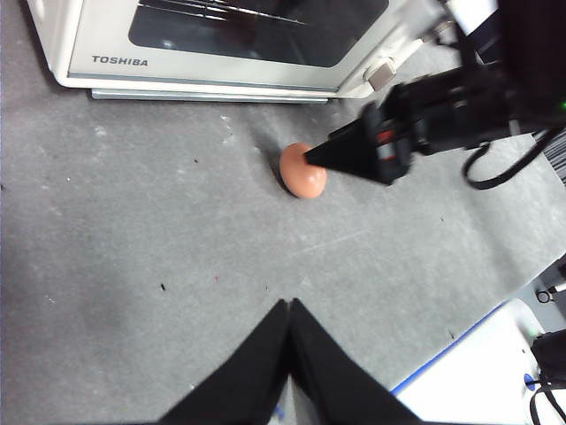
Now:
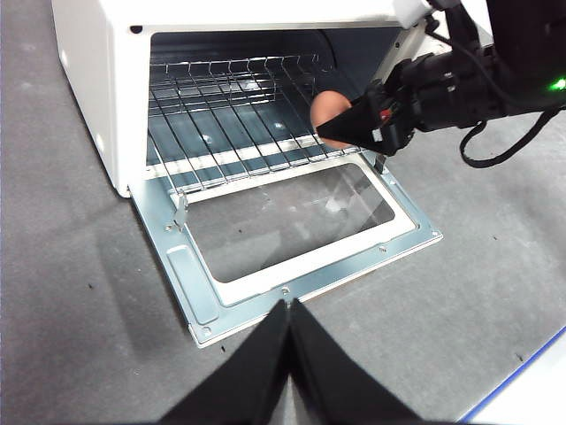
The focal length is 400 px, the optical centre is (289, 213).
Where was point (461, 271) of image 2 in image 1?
[410, 245]
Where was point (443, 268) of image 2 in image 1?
[395, 240]
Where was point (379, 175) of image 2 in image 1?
hidden
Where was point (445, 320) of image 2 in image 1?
[391, 290]
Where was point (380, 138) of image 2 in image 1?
moved
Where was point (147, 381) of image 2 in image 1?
[64, 311]
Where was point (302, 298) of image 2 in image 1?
[256, 246]
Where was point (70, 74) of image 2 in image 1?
out of view
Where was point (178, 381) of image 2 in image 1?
[104, 316]
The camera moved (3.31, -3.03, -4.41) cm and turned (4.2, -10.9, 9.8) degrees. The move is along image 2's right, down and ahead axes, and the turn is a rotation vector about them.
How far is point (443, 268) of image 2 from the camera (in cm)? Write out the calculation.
Match in image 1: (395, 240)
Lens distortion: small
Without the rotation = (395, 240) rotated by (-4.2, 10.9, -9.8) degrees = (489, 246)
Shift in x = 489 - 443 = 46 px
Pixels from centre = 489 - 289 = 200 px
Depth = (focal length * move right - pixels from centre * move ahead) / shift = (400 * 3.31 - 200 * (-4.41)) / 46 = (1324 - (-882)) / 46 = 2206 / 46 = 48.0 cm
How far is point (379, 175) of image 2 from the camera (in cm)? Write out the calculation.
Match in image 1: hidden, so can't triangulate
Estimated depth: about 53.8 cm
